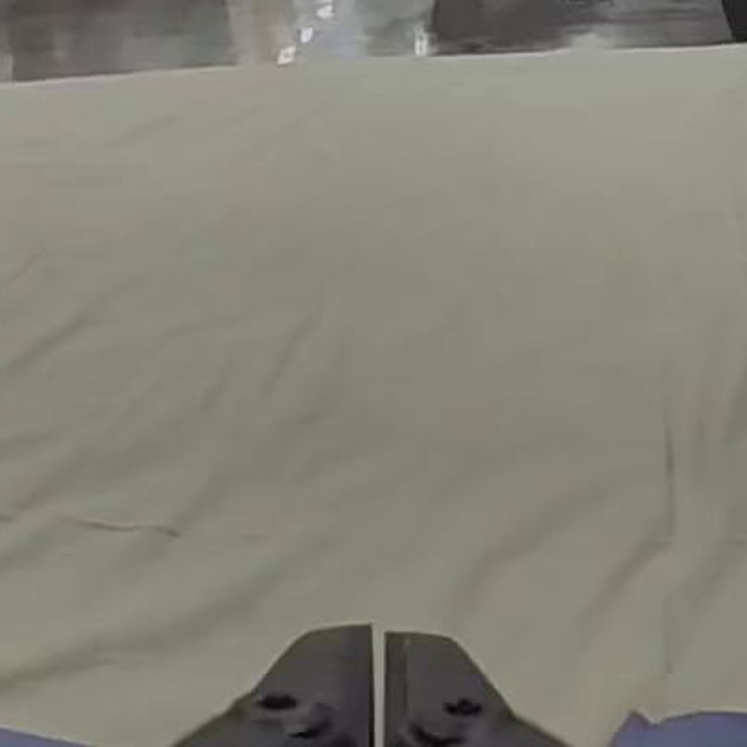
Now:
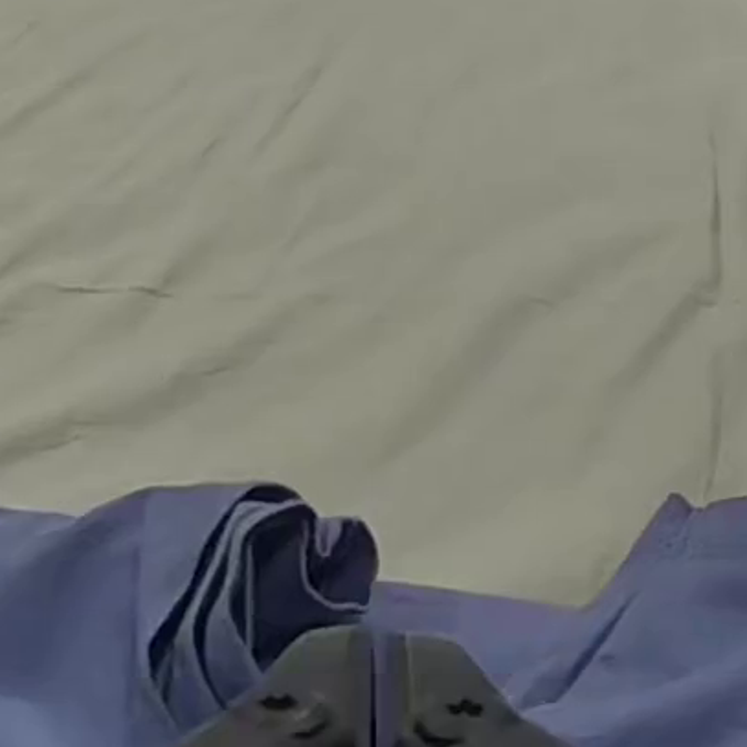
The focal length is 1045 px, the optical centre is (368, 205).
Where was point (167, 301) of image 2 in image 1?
[184, 541]
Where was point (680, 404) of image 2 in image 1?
[639, 636]
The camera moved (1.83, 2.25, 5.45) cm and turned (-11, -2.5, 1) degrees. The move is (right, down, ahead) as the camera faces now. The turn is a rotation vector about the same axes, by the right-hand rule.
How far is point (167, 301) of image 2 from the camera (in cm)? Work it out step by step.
Same point in image 1: (184, 541)
Lens distortion: too large to triangulate
Depth by eye ≈ 38.0 cm
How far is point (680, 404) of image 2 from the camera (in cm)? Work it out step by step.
Same point in image 1: (639, 636)
Lens distortion: too large to triangulate
Depth by eye ≈ 30.3 cm
